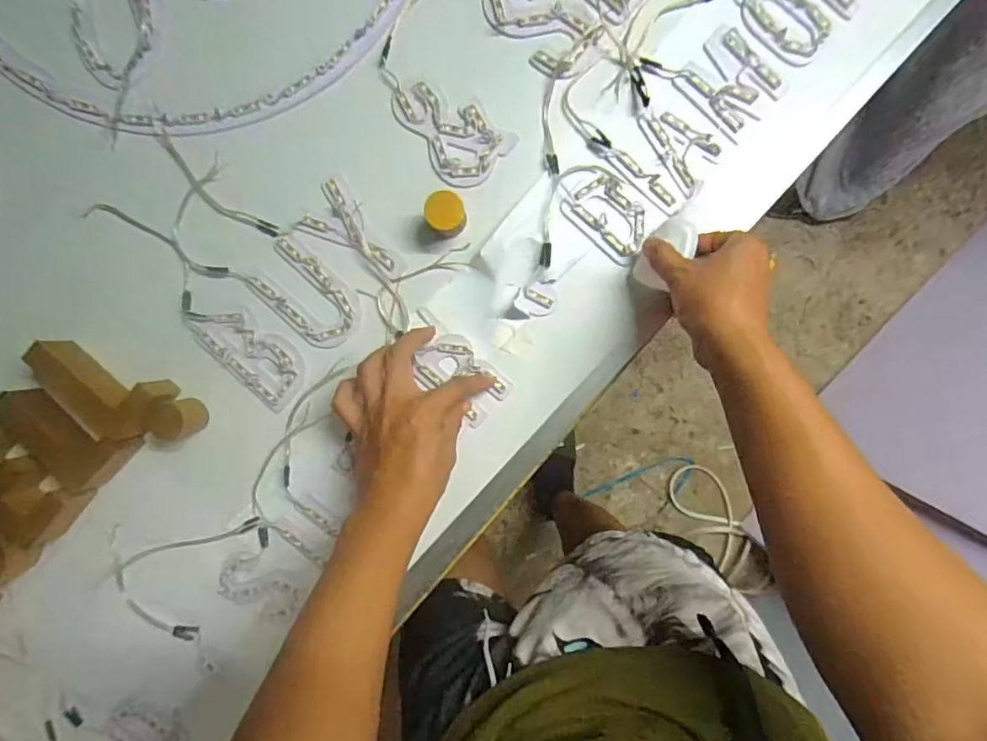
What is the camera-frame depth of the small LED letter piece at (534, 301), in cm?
50.2
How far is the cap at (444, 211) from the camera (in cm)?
48.1
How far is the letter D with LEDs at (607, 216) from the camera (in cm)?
49.8
